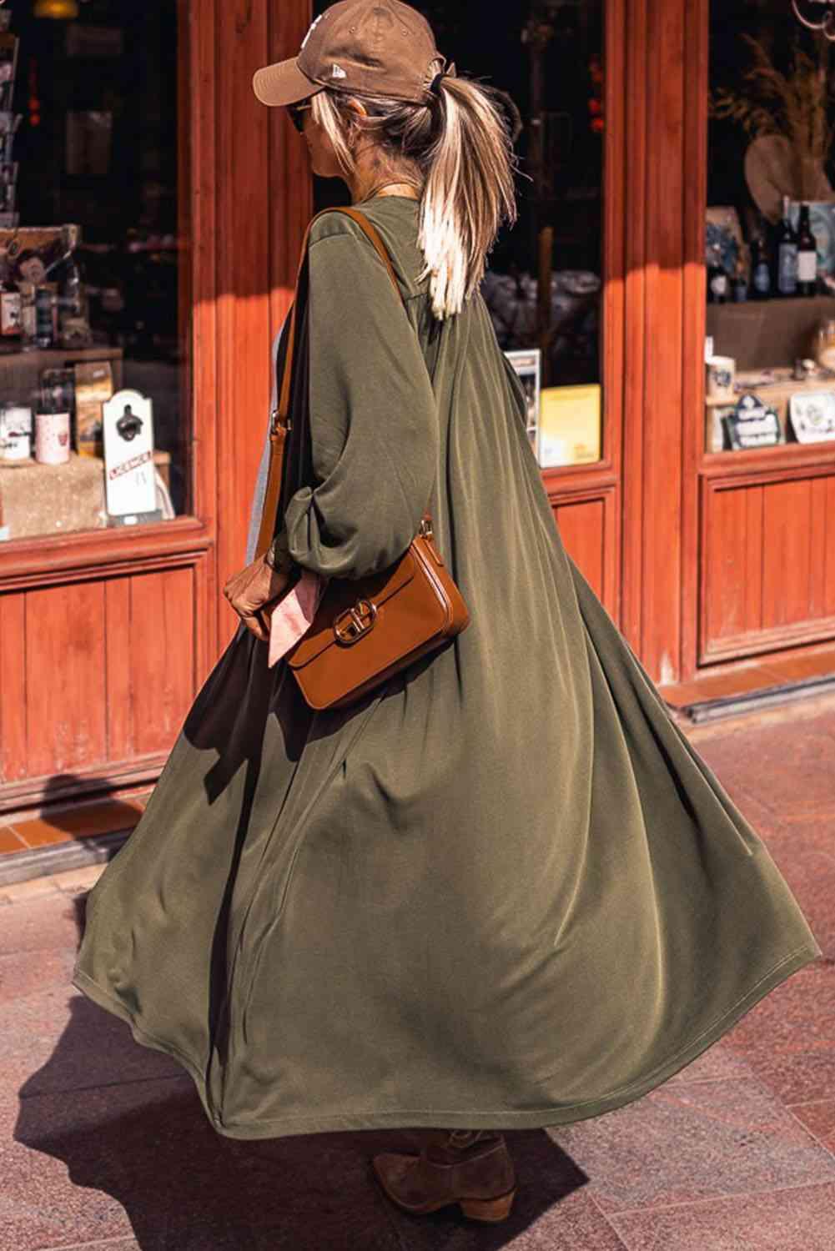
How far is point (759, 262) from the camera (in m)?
6.910
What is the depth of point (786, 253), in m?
7.008
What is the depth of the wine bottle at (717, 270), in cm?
673.0
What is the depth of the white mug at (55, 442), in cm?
552.0
